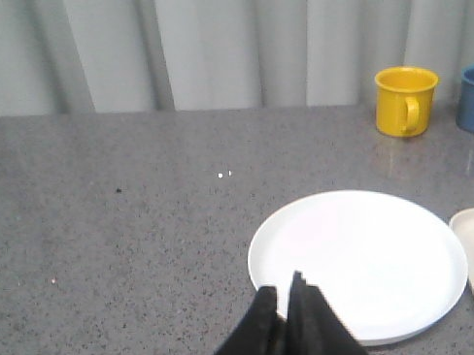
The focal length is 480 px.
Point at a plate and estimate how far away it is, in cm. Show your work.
Location: (386, 262)
Endpoints: (258, 229), (459, 297)
Apparent size = √((459 - 258)² + (297 - 229)²) = 212 px
Actual size ≈ 18.3 cm
Depth = focal length × actual size / apparent size = 480 × 18.3 / 212 = 41.4 cm
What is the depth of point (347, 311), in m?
0.39
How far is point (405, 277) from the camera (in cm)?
41.2
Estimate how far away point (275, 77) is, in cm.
69.2
